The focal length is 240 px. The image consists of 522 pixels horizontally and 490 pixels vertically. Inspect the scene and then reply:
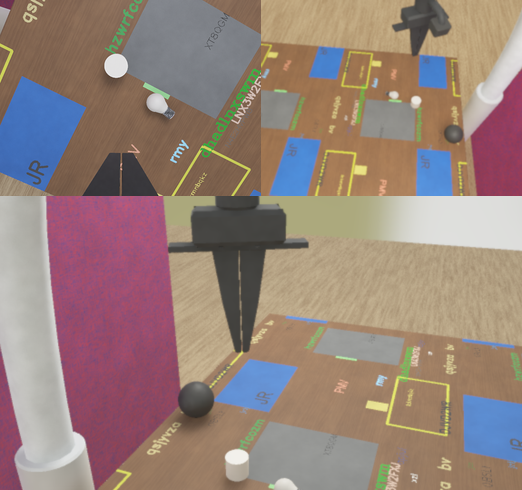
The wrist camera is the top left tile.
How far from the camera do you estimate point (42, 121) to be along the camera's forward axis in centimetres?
35.4

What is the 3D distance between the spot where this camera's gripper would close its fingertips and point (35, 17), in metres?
0.254

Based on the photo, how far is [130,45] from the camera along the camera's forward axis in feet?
1.103

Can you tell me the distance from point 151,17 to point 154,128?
6.20 inches

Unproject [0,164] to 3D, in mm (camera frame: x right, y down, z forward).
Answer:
(-194, 100, 365)

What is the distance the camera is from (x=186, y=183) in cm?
38.2

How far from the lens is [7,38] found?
0.329 m

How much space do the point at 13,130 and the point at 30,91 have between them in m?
0.065

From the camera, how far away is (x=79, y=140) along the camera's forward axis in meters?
0.361

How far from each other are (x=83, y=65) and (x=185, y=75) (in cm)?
14.5

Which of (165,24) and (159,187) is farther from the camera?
(159,187)

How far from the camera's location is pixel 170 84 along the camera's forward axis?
13.75 inches

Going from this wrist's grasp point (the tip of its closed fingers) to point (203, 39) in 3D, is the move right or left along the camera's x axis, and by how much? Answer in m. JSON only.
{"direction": "right", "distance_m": 0.107}

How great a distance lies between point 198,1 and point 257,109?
179mm

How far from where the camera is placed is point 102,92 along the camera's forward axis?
0.348m

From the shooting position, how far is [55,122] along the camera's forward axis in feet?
1.164

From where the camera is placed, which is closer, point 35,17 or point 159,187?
point 35,17

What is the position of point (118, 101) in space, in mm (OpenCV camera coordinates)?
(-18, 5, 352)

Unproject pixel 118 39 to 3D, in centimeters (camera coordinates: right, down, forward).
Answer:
(-1.6, -7.9, 33.4)

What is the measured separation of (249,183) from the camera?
38.5 centimetres

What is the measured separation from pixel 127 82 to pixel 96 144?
4.06 inches

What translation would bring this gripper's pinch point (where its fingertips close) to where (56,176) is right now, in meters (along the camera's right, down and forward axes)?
(-0.107, 0.082, 0.218)

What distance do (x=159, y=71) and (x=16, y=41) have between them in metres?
0.199

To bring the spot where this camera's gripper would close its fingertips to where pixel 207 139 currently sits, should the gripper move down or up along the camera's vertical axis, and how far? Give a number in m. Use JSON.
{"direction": "down", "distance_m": 0.025}
